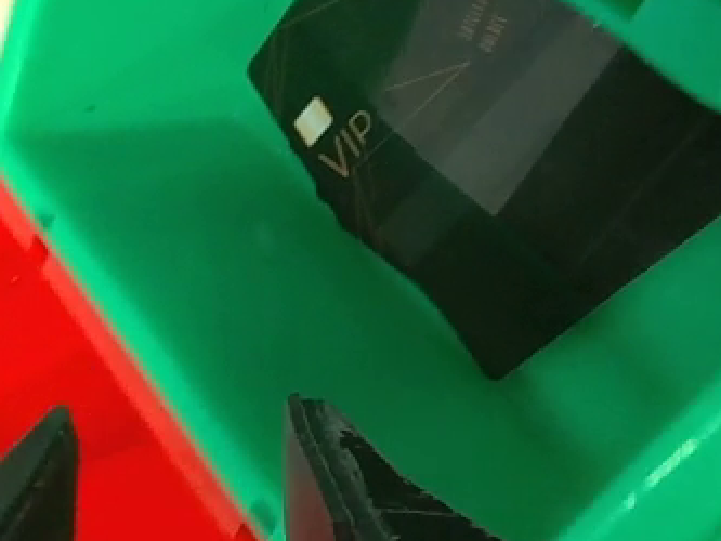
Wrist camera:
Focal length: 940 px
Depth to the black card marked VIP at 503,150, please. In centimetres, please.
about 21.5 cm

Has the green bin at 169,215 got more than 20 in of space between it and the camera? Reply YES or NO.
NO

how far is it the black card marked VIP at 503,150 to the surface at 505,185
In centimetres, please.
about 0.8 cm

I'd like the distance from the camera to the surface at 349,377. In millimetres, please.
about 210 mm

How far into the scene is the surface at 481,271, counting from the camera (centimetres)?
about 22.4 cm

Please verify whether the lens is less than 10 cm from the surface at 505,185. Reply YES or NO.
NO

